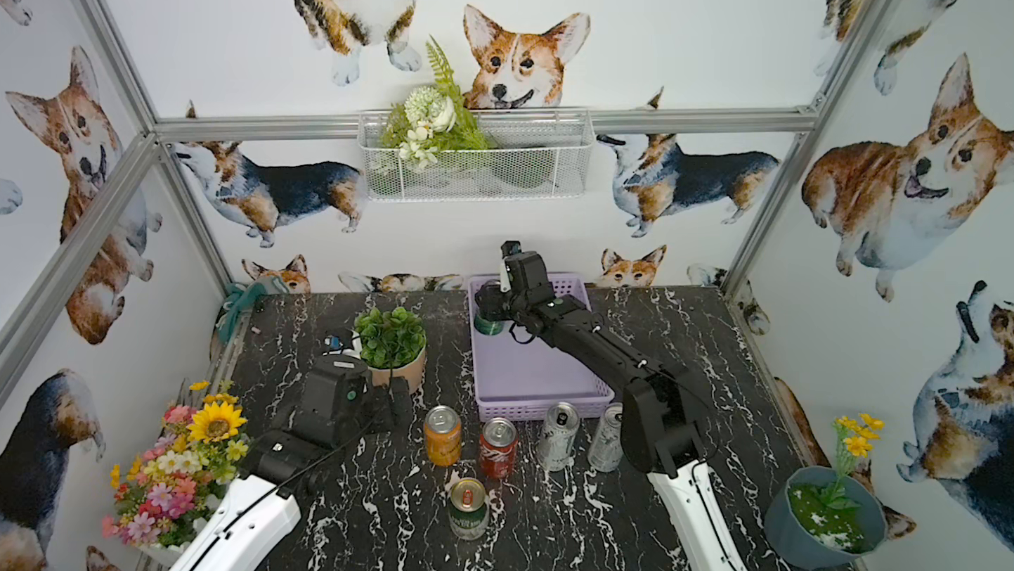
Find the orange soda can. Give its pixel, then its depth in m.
(443, 426), 0.893 m
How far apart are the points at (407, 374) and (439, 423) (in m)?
0.13
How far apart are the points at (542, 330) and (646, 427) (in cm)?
23.8
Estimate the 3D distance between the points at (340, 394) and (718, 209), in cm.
93.8
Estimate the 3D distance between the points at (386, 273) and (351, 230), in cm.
14.5
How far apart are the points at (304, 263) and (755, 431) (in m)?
1.01
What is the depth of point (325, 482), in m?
0.55
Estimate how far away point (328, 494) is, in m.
0.93
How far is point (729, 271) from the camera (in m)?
1.25
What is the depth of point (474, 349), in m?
1.03
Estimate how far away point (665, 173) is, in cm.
106.0
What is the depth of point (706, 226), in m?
1.15
